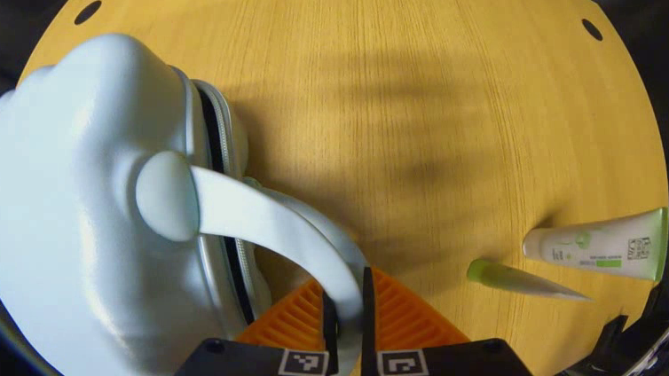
The surface at (305, 157) is how far from the camera?
=> Close to 212 mm.
How far is the surface at (535, 323) from where the picture was taken?
=> Roughly 216 mm from the viewpoint.
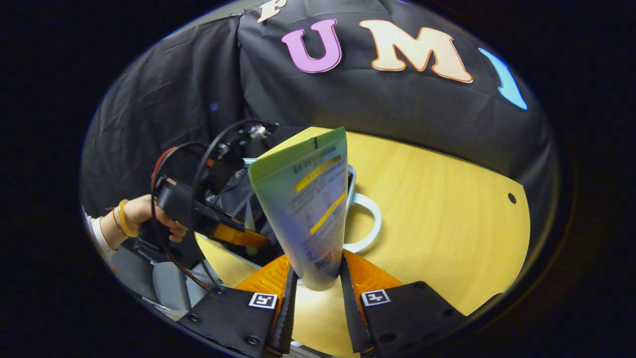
The surface at (267, 298) is how far from the camera?
=> Close to 62 mm.
How far is the surface at (330, 248) from where the picture was taken?
=> Roughly 91 mm from the viewpoint.
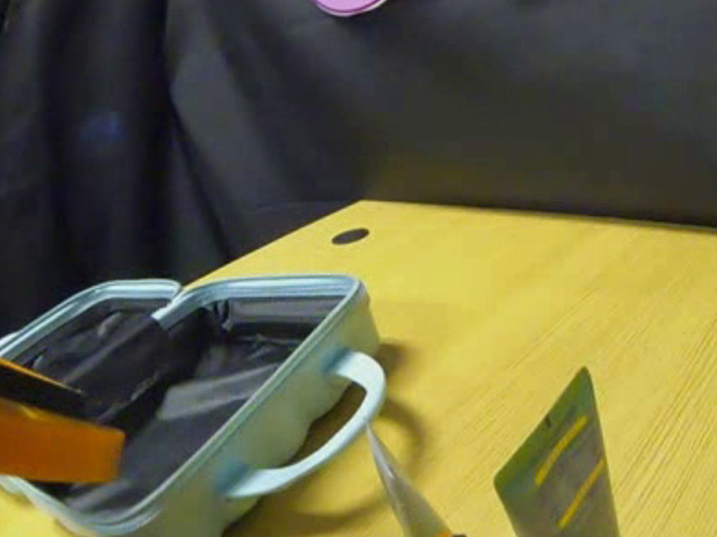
The surface at (215, 120) is how far from the camera?
=> Close to 1168 mm.
How far is the surface at (187, 273) from where the picture was taken?
=> Roughly 1294 mm from the viewpoint.
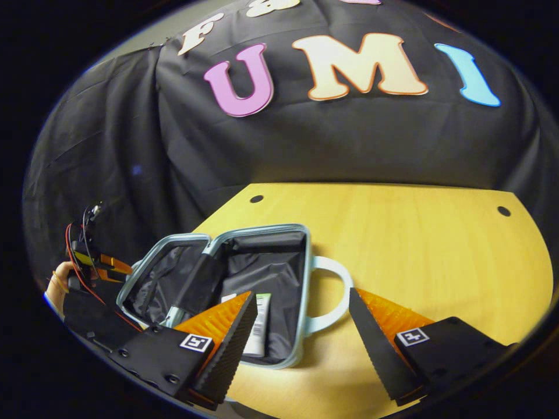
The surface at (278, 348) is how far from the camera?
=> Close to 199 mm.
How far is the surface at (184, 315) from where the picture was taken?
=> Roughly 250 mm from the viewpoint.
